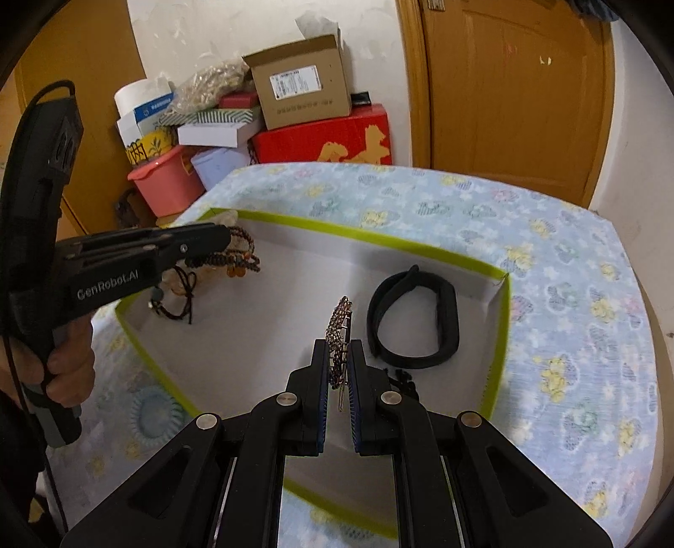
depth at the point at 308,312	17.7 cm
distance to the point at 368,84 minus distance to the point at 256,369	48.7 cm
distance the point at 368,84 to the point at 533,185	73.8 cm
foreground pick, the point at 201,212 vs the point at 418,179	the point at 418,179
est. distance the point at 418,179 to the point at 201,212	28.8 cm
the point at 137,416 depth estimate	13.6 cm
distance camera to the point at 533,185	76.2 cm
